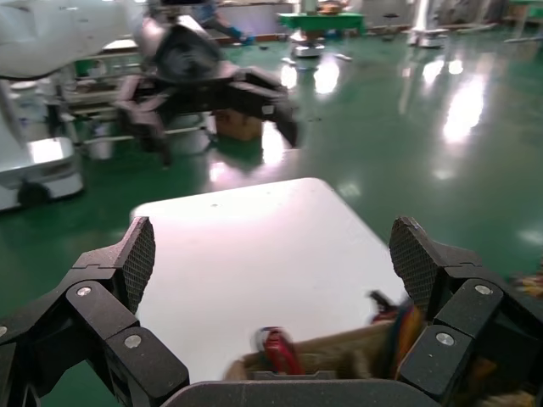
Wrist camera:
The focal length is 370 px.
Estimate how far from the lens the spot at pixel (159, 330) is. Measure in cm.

63.0 centimetres.

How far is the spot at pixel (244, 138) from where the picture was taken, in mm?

2910 millimetres.

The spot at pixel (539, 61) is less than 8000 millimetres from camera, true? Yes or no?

Yes.

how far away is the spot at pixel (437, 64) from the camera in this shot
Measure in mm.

4880 millimetres.

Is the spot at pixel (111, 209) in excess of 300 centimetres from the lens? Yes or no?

No.

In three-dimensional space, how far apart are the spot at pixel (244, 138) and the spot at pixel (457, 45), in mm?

4651 millimetres.

